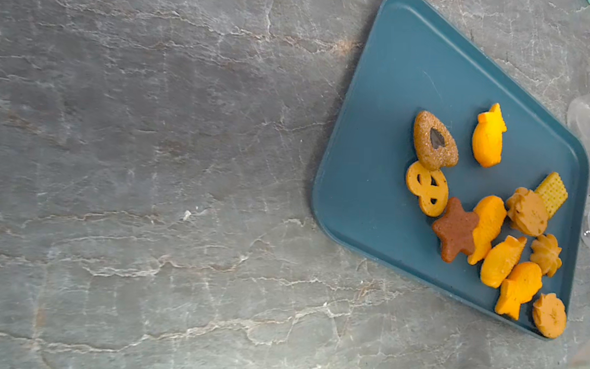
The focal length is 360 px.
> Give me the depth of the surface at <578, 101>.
15.1 inches
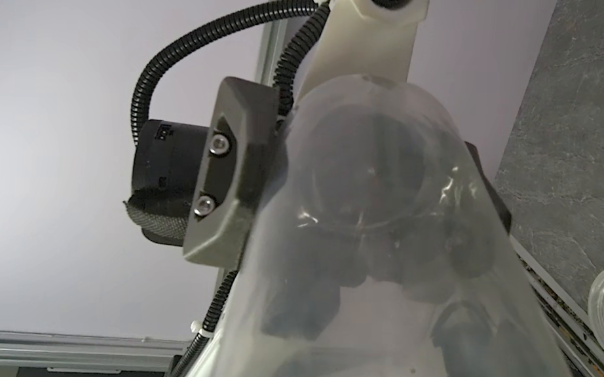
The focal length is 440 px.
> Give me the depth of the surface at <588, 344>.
17.5 inches
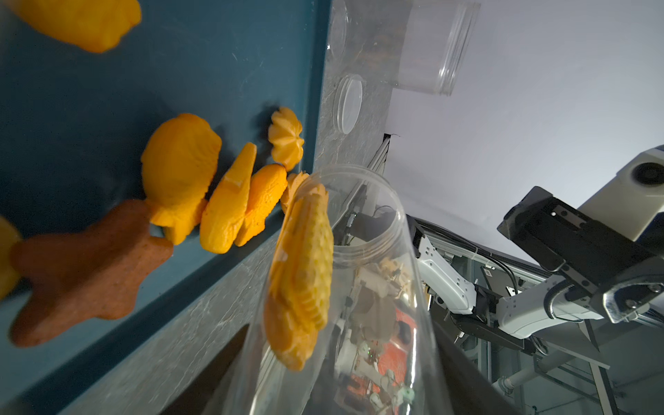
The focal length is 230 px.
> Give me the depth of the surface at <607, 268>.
8.9 inches
